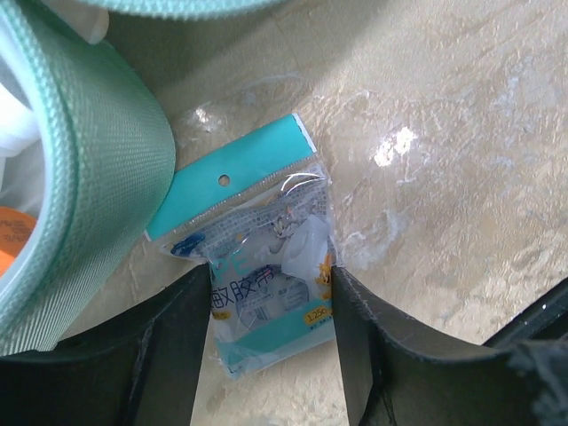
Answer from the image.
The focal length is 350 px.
**Question:** how far away is pixel (167, 236) from the camera in this shot
**Answer:** 14.7cm

**Question:** how far away is pixel (77, 53) from the camera in this shot
**Answer:** 7.3cm

**Question:** how far away is pixel (138, 51) from the camera in this shot
**Answer:** 13.5cm

